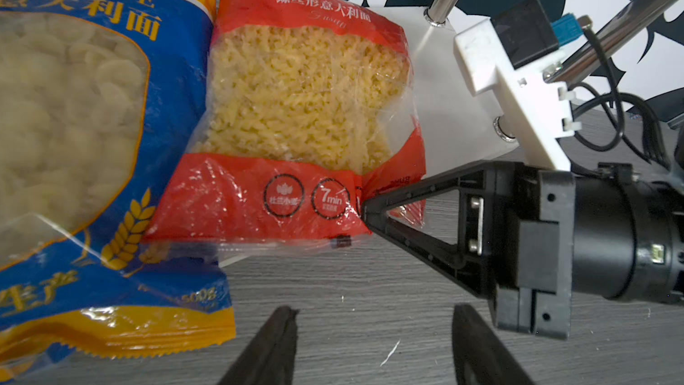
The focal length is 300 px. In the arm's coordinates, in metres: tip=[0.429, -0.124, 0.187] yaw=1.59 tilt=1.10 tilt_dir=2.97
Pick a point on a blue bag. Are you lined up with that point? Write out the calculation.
Blue bag: pixel (35, 117)
Where the gripper would land if lowered straight down: (324, 340)
Gap right in the image ≈ -0.142 m
Gap up in the image ≈ 0.076 m
Image right, in the arm's axes = (cos(yaw), sin(yaw)) = (cos(1.59), sin(1.59)) = (-0.019, 1.000)
Image up, in the arm's axes = (-sin(yaw), cos(yaw)) = (-1.000, -0.019)
Move = gap right · image right + gap up · image up = -0.142 · (-0.019, 1.000) + 0.076 · (-1.000, -0.019) = (-0.073, -0.143) m
New position = tip + move = (0.429, -0.124) + (-0.073, -0.143) = (0.356, -0.267) m
Distance to move = √((-0.073)² + (-0.143)²) = 0.161 m
Lined up (within 0.02 m)? 0.161 ≥ 0.02, so no
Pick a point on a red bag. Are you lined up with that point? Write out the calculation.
Red bag: pixel (303, 93)
Where the gripper would land if lowered straight down: (324, 340)
Gap right in the image ≈ -0.028 m
Gap up in the image ≈ 0.129 m
Image right, in the arm's axes = (cos(yaw), sin(yaw)) = (cos(1.59), sin(1.59)) = (-0.019, 1.000)
Image up, in the arm's axes = (-sin(yaw), cos(yaw)) = (-1.000, -0.019)
Move = gap right · image right + gap up · image up = -0.028 · (-0.019, 1.000) + 0.129 · (-1.000, -0.019) = (-0.128, -0.030) m
New position = tip + move = (0.429, -0.124) + (-0.128, -0.030) = (0.301, -0.154) m
Distance to move = √((-0.128)² + (-0.030)²) = 0.131 m
Lined up (within 0.02 m)? 0.131 ≥ 0.02, so no
